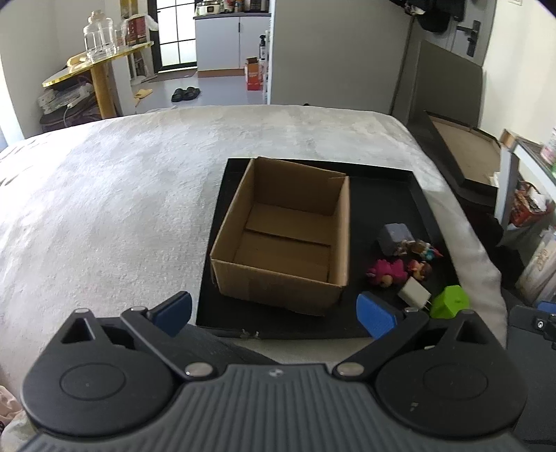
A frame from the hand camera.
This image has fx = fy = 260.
What distance is there between point (x=457, y=227) and point (x=402, y=116) in centimetres? Use a full sentence.
Point (x=457, y=227) and point (x=402, y=116) are 141 centimeters apart.

what is distance of point (x=402, y=116) to the camera
I need it in centimetres. Use a full sentence.
The camera is separated from point (x=402, y=116) by 149 centimeters.

In terms of distance from the camera, does point (x=454, y=269) exceed point (x=120, y=119)?
no

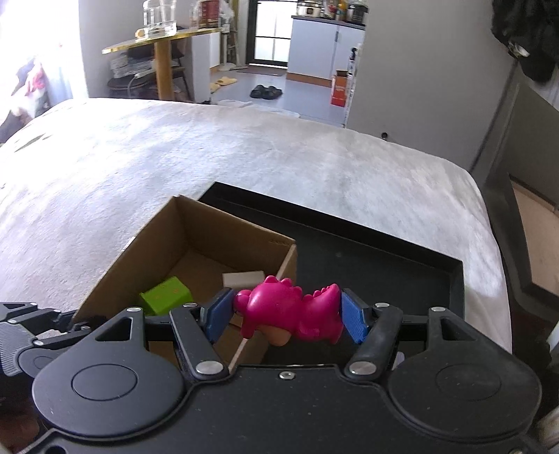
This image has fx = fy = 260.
What distance is there between point (x=398, y=30) and point (x=403, y=123) in centimetres? Use a full sentence.
Point (x=398, y=30) and point (x=403, y=123) are 56 centimeters apart.

what is distance of point (x=398, y=30) to the camera
I need it in centimetres. Use a full sentence.
The camera is separated from point (x=398, y=30) by 97 centimeters.

In terms of distance from the camera, does point (x=124, y=113) exceed point (x=199, y=75)?
no

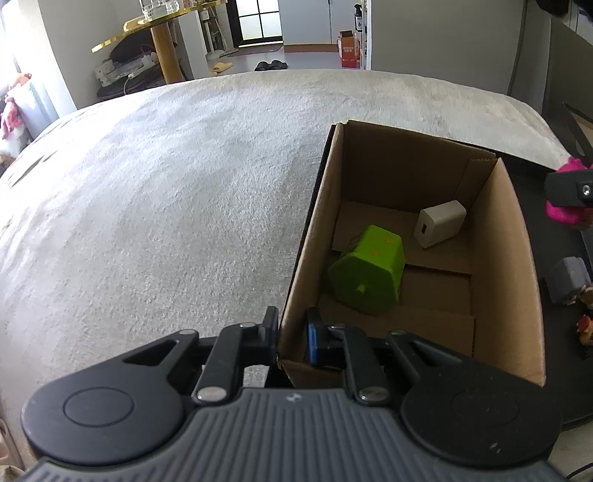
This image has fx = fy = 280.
What distance is there between point (x=443, y=323) and point (x=377, y=365) in centimetres? Use a full sentence.
Point (x=443, y=323) and point (x=377, y=365) are 14 centimeters apart.

what is distance of point (x=370, y=194) to the camera
I need it in centimetres. Use a full sentence.
The camera is separated from point (x=370, y=194) by 25 centimeters.

In terms of distance from the camera, does point (x=406, y=56) exceed point (x=377, y=365)?
yes

